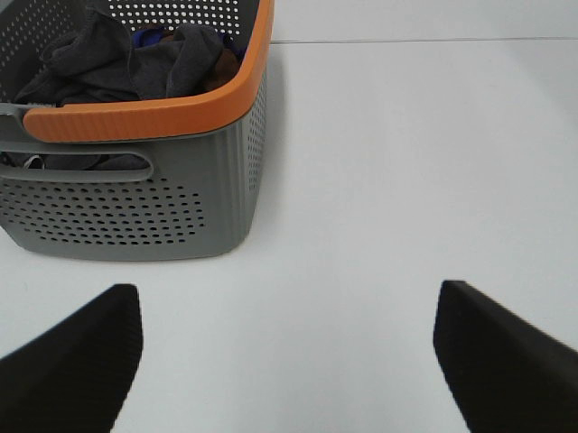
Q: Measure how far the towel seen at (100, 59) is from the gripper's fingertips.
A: 42.4 cm
